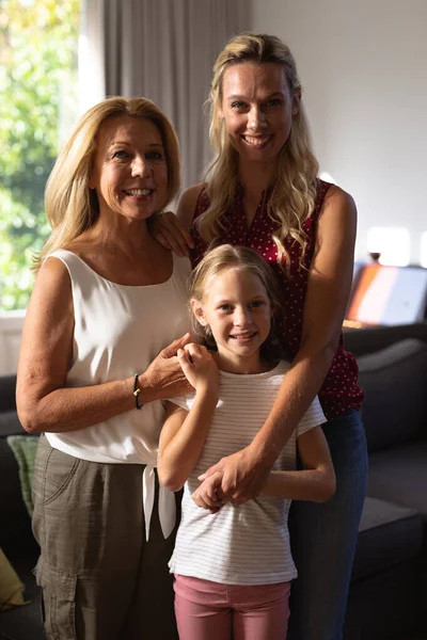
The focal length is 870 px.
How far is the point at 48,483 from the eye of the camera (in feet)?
5.16

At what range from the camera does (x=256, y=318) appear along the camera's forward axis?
1.53m

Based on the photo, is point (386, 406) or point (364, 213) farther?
point (364, 213)

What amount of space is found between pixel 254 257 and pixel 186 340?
0.20 metres

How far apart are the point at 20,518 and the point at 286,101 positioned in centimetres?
129

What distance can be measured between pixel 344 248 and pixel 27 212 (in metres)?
4.41

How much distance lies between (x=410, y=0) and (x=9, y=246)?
2951 millimetres

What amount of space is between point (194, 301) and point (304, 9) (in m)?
4.97

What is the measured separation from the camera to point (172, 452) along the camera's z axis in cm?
149

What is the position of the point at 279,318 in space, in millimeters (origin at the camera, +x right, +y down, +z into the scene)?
(122, -3, 1609)

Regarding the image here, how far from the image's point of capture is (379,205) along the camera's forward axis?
18.5 ft

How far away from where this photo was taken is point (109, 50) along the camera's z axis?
5855mm

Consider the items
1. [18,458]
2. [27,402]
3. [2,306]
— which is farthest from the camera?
[2,306]

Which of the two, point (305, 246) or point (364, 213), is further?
point (364, 213)

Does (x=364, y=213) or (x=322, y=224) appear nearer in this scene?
(x=322, y=224)

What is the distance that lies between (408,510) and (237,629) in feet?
4.26

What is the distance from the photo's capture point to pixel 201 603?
5.04ft

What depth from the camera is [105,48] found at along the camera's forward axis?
19.1ft

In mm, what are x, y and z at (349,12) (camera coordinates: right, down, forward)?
(893, -2021, 5707)

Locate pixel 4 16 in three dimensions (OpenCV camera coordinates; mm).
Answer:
(-1319, -1920, 5496)

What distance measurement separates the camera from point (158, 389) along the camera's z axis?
1515 mm

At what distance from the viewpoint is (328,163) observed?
597 cm

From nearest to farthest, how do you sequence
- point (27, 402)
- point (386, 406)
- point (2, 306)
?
point (27, 402) < point (386, 406) < point (2, 306)
